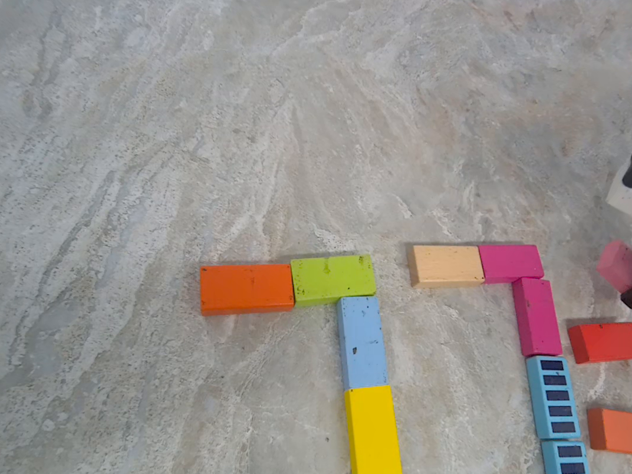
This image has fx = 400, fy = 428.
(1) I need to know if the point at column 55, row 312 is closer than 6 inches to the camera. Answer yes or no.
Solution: No.
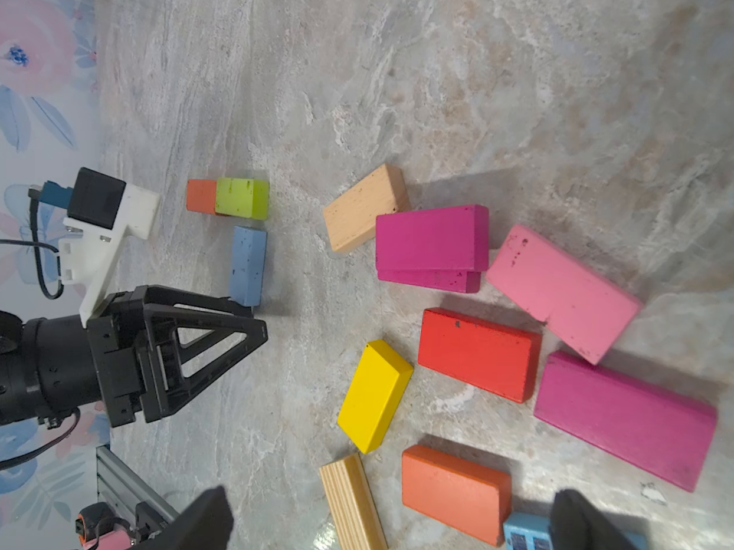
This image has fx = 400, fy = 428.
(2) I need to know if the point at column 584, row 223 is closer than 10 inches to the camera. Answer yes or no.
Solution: Yes.
